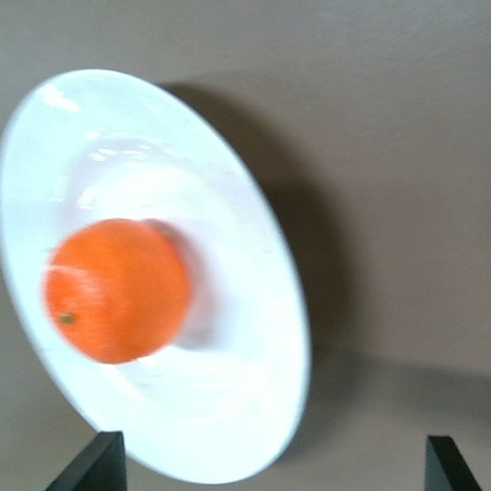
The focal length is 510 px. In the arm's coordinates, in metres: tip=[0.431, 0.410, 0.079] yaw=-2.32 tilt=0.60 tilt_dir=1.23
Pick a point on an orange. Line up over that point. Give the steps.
Orange: at (118, 281)
Where the gripper would land: (387, 337)
Gap right in the picture ≈ -0.114 m
Gap up in the picture ≈ 0.023 m
Picture right, in the arm's axes = (cos(yaw), sin(yaw)) = (cos(-2.32), sin(-2.32)) = (-0.681, -0.732)
Picture up, in the arm's axes = (-sin(yaw), cos(yaw)) = (0.732, -0.681)
Move = gap right × picture right + gap up × picture up = -0.114 × (-0.681, -0.732) + 0.023 × (0.732, -0.681) = (0.094, 0.068) m
Goal = tip + move = (0.431, 0.410) + (0.094, 0.068) = (0.525, 0.478) m
Length of the move = √(0.094² + 0.068²) = 0.116 m
Lined up before the move (within 0.02 m)? 0.116 ≥ 0.02, so no
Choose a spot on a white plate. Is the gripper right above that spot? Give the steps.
White plate: at (100, 145)
Where the gripper would land: (387, 337)
Gap right in the picture ≈ -0.157 m
Gap up in the picture ≈ 0.079 m
Picture right, in the arm's axes = (cos(yaw), sin(yaw)) = (cos(-2.32), sin(-2.32)) = (-0.681, -0.732)
Picture up, in the arm's axes = (-sin(yaw), cos(yaw)) = (0.732, -0.681)
Move = gap right × picture right + gap up × picture up = -0.157 × (-0.681, -0.732) + 0.079 × (0.732, -0.681) = (0.165, 0.061) m
Goal = tip + move = (0.431, 0.410) + (0.165, 0.061) = (0.596, 0.471) m
Length of the move = √(0.165² + 0.061²) = 0.176 m
Lined up (within 0.02 m)? 0.176 ≥ 0.02, so no
